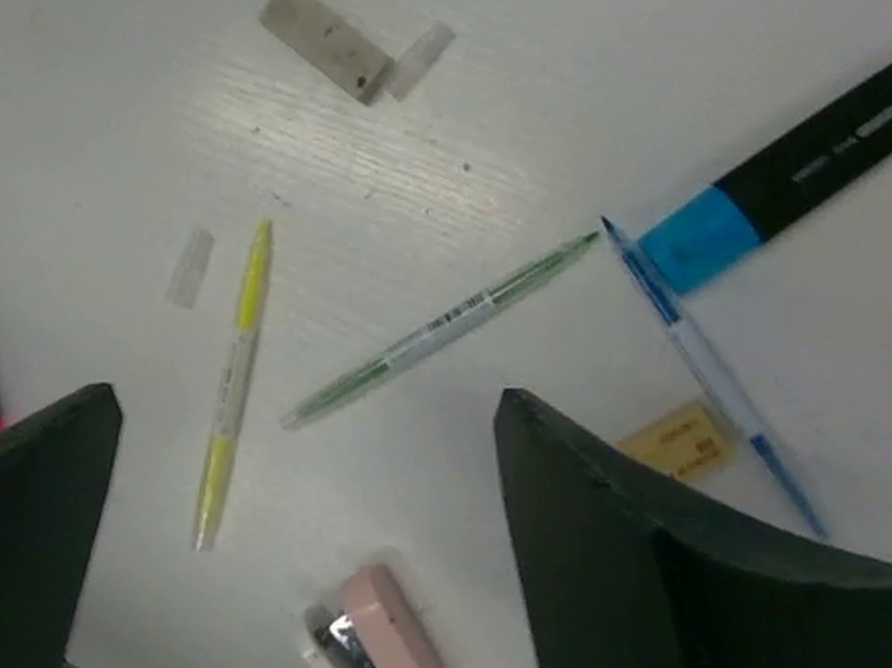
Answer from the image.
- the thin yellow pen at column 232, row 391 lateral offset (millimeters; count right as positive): -38
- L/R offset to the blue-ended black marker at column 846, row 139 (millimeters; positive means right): 175
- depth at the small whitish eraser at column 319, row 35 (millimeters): 307
